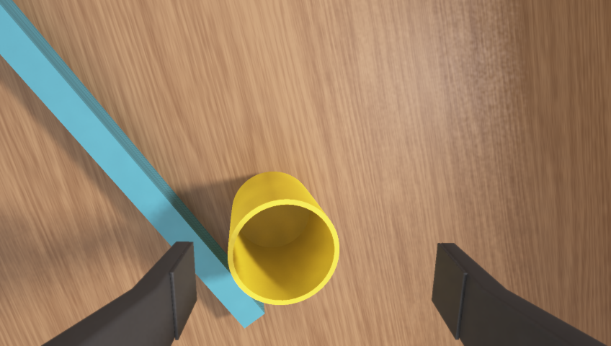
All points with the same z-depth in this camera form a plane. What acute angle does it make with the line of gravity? about 75 degrees
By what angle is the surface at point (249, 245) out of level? about 89 degrees
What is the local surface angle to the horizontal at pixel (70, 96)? about 0 degrees
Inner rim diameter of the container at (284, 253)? about 0.044 meters
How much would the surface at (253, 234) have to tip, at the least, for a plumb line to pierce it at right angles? about 0 degrees
